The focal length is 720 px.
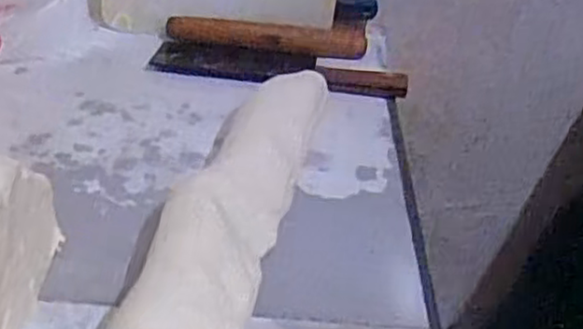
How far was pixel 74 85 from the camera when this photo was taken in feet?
2.54

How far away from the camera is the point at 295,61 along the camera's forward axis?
0.86 metres

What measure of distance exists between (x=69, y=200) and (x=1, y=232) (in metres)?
0.16

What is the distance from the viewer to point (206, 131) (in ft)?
2.40

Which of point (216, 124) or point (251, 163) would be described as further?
point (216, 124)

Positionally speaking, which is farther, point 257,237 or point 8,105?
point 8,105

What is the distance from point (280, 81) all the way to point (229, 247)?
264 millimetres

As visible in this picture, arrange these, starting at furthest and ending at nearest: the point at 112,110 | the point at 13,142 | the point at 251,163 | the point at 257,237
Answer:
the point at 112,110 > the point at 13,142 > the point at 251,163 > the point at 257,237

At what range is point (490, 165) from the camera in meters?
1.08

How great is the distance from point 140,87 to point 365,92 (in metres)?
0.25

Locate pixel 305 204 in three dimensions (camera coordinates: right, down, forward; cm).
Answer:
(1.3, 3.6, 64.5)

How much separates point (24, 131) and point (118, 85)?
0.411ft

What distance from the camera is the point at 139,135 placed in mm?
715

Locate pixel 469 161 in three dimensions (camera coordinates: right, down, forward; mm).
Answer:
(267, -5, 1077)

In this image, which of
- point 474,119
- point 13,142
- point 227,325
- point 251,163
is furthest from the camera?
point 474,119

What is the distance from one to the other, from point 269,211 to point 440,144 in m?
0.53

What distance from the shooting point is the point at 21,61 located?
2.612ft

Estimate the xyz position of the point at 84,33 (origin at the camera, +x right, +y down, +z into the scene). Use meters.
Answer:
(-0.244, -0.155, 0.853)

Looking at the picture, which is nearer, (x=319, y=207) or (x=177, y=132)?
(x=319, y=207)

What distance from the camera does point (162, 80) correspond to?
0.81m

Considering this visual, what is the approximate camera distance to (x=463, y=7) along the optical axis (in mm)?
1018

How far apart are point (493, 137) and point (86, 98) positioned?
605 mm

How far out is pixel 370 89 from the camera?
818 mm
